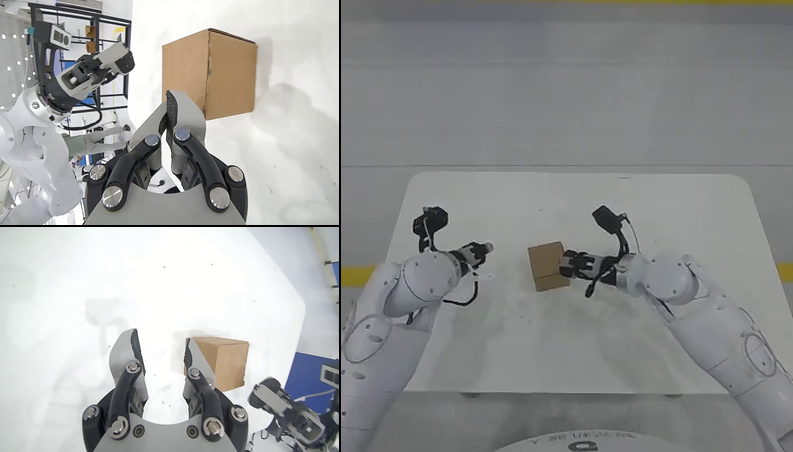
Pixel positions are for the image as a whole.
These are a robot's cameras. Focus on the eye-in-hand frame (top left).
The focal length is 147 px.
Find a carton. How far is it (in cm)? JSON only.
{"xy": [212, 75], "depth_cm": 13.4}
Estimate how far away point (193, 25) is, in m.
0.252
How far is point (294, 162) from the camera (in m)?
0.145
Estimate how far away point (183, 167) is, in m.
0.087
